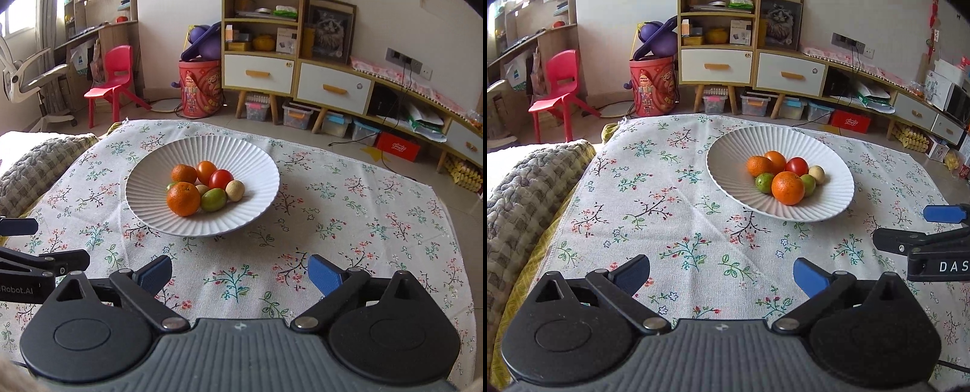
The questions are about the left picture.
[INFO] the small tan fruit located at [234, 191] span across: 24 mm
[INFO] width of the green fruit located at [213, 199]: 34 mm
